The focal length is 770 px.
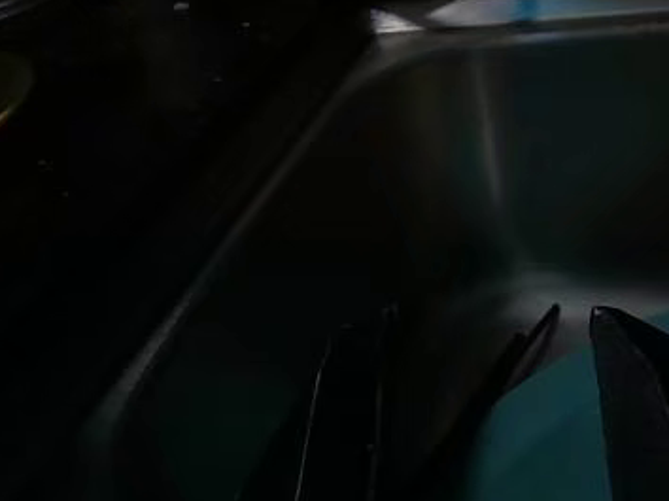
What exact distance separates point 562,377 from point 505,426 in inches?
1.62

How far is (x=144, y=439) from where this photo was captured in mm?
225

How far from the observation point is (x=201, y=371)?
260 millimetres

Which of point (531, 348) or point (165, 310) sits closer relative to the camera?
point (165, 310)

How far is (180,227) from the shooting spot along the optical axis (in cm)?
27.4

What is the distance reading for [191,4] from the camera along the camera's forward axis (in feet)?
1.529

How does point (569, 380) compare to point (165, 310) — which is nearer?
point (165, 310)

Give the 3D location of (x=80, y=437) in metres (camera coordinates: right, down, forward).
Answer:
(-0.067, 0.049, 0.213)

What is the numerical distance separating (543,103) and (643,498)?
36.9cm

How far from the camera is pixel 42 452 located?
0.207m

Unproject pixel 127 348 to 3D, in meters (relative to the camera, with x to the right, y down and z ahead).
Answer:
(-0.062, 0.029, 0.239)

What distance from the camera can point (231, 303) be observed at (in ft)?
0.925

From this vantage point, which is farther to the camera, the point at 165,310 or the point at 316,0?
the point at 316,0

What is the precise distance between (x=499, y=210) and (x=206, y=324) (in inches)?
9.72

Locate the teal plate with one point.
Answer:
(581, 498)

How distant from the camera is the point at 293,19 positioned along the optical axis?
15.88 inches

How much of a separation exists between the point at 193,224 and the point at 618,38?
0.257 metres

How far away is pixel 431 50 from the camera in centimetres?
41.6
